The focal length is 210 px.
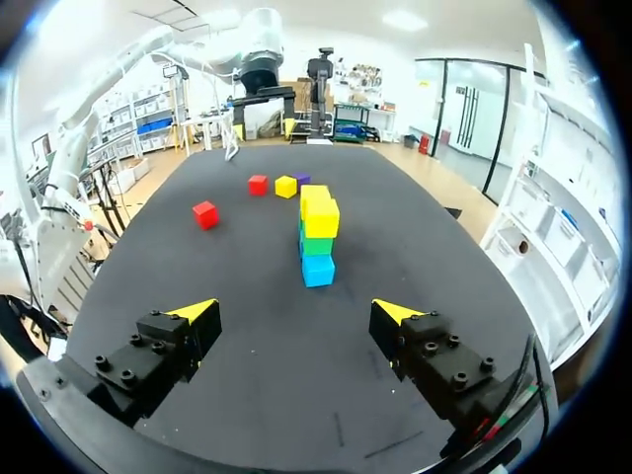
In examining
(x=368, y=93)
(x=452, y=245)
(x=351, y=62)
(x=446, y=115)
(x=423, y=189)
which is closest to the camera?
(x=452, y=245)

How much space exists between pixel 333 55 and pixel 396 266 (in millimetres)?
4782

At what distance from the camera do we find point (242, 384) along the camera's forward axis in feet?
0.458

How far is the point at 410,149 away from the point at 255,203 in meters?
4.813

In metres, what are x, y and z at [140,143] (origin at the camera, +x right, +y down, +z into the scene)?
(-3.675, -1.964, 3.374)

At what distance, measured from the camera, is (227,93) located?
10.525 ft

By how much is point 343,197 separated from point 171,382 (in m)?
0.396

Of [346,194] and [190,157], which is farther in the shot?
[190,157]

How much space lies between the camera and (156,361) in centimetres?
4.5

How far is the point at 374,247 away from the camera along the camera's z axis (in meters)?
0.290

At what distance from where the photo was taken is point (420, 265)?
0.856ft

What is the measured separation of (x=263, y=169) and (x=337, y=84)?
4.434m

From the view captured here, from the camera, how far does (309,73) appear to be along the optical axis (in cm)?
196.7

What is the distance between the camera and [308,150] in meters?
0.650

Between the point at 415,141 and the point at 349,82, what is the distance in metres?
2.092

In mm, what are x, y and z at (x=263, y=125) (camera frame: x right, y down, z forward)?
(-782, -2078, 3749)

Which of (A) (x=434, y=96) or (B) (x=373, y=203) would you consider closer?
(B) (x=373, y=203)

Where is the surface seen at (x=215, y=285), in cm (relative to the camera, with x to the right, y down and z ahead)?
(-10.3, 6.6, 22.6)

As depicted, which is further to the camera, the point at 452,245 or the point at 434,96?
the point at 434,96

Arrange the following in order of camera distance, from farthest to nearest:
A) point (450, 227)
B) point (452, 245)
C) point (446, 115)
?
1. point (446, 115)
2. point (450, 227)
3. point (452, 245)

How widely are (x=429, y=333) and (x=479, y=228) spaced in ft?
8.400

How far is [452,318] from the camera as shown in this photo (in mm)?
188

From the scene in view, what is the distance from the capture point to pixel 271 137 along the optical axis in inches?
154.22
